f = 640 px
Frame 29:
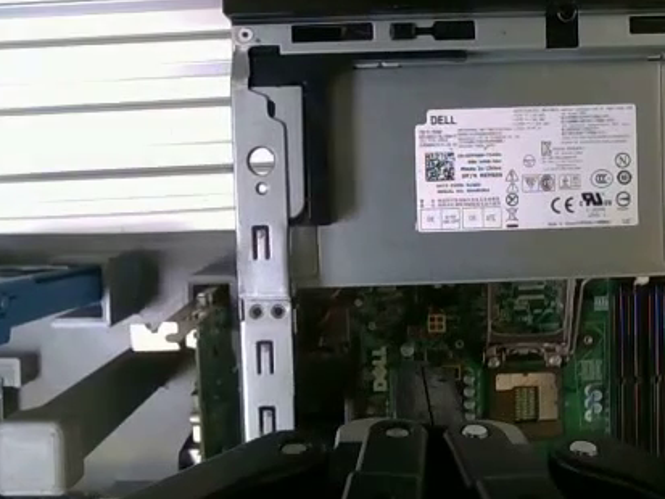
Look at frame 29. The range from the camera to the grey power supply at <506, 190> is 0.22 m.
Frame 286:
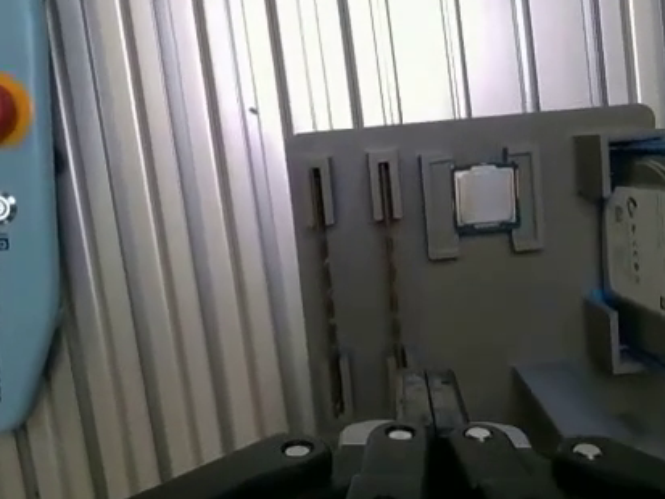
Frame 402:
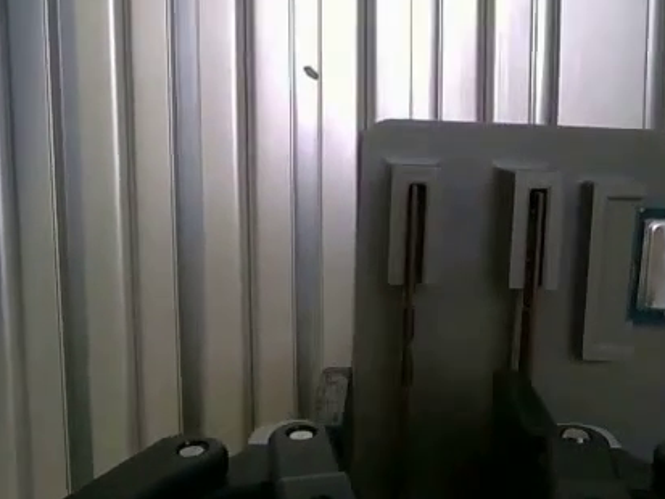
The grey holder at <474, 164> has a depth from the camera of 0.20 m.
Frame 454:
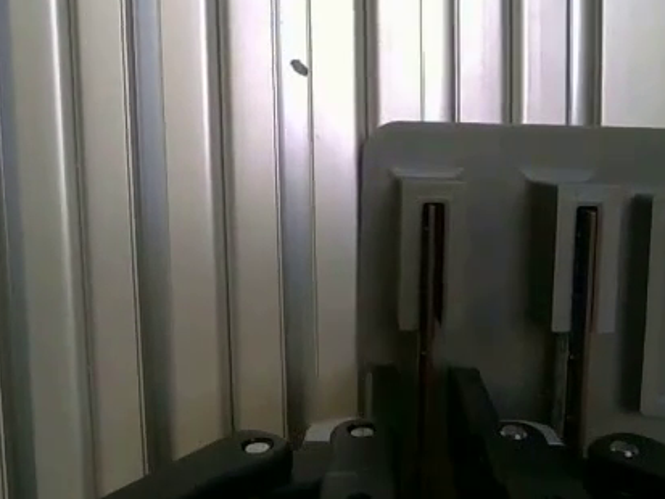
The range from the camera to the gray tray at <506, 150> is 0.16 m.
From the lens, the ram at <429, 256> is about 0.15 m away.
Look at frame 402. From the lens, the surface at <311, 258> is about 0.22 m away.
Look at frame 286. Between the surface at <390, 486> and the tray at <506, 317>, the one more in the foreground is the surface at <390, 486>.
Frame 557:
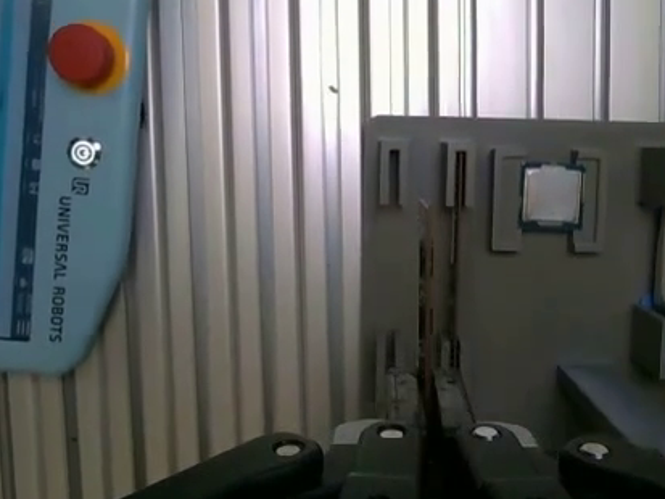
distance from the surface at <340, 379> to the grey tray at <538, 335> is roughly 0.12 m
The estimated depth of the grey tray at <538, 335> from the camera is 0.37 m.
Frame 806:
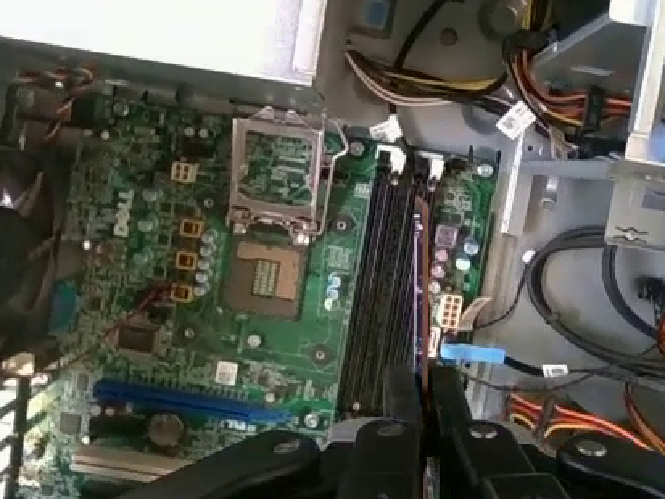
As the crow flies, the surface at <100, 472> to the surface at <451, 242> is 0.24 m.
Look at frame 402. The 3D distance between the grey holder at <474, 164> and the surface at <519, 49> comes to 0.04 m.
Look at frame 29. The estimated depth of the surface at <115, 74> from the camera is 0.38 m.
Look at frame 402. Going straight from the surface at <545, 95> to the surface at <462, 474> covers 0.13 m.
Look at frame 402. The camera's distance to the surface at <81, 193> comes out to 0.22 m.
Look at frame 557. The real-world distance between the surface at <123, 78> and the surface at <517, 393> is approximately 0.28 m.
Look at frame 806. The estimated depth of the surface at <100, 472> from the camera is 0.38 m.
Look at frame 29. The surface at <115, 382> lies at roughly 0.32 m from the camera.
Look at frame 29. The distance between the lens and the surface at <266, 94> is 0.21 m.
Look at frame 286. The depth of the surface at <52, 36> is 0.35 m.
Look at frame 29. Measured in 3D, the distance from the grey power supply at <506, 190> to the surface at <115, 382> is 0.21 m.
